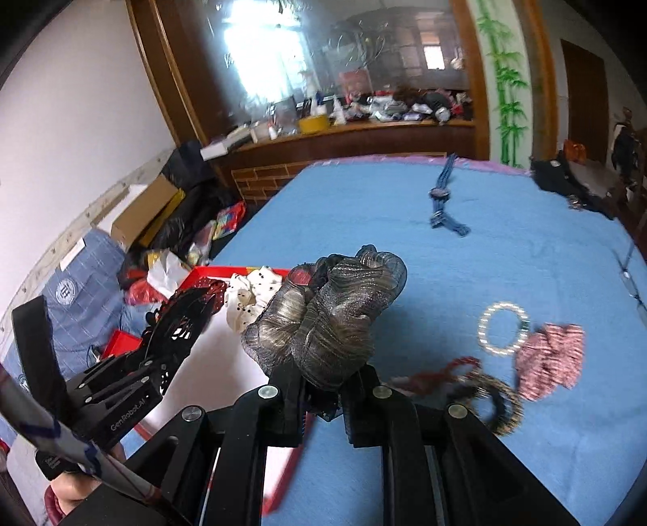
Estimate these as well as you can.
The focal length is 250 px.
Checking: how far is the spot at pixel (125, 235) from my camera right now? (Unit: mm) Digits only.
772
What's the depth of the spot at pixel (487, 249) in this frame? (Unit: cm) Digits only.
29.6
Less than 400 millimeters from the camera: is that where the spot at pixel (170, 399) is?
Yes
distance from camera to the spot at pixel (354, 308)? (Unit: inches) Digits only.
3.7
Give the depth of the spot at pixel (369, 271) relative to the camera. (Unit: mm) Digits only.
105
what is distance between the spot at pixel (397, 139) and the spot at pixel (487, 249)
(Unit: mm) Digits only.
539
